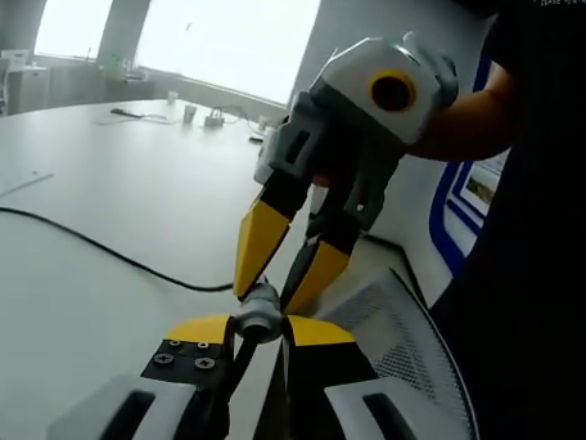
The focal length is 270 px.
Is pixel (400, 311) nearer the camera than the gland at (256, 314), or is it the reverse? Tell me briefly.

The gland at (256, 314), it seems.

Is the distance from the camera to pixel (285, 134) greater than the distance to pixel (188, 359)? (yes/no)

yes

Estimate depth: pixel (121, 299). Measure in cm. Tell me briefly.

Close to 29.2cm.

